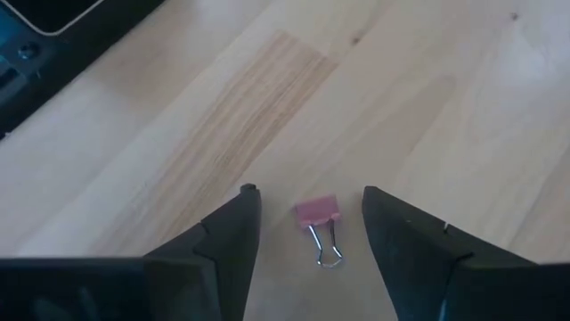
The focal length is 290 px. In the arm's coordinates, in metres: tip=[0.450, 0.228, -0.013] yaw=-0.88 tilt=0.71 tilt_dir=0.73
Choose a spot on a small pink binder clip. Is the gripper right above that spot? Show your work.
Small pink binder clip: at (318, 214)
Spot straight below the gripper: (313, 210)
Gap right in the picture ≈ 0.002 m
Gap up in the picture ≈ -0.001 m
Picture right, in the arm's axes = (cos(yaw), sin(yaw)) = (cos(-0.88), sin(-0.88)) = (0.637, -0.771)
Picture up, in the arm's axes = (-sin(yaw), cos(yaw)) = (0.771, 0.637)
Move = gap right * picture right + gap up * picture up = 0.002 * (0.637, -0.771) + (-0.001) * (0.771, 0.637) = (0.001, -0.002) m
New position = tip + move = (0.450, 0.228) + (0.001, -0.002) = (0.451, 0.226) m
Length of the move = sqrt(0.001^2 + (-0.002)^2) = 0.002 m
Lined up (within 0.02 m)? 0.002 < 0.02, so yes
